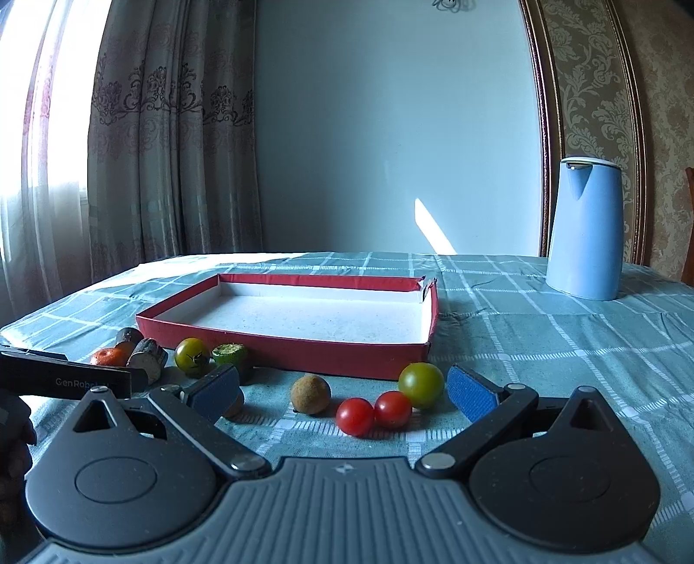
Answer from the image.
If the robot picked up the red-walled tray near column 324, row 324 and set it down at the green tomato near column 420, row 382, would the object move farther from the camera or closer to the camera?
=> Closer
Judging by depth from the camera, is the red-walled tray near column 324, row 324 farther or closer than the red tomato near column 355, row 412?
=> Farther
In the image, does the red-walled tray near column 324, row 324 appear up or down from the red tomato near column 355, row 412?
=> Up
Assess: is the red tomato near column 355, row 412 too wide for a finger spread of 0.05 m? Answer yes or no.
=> No
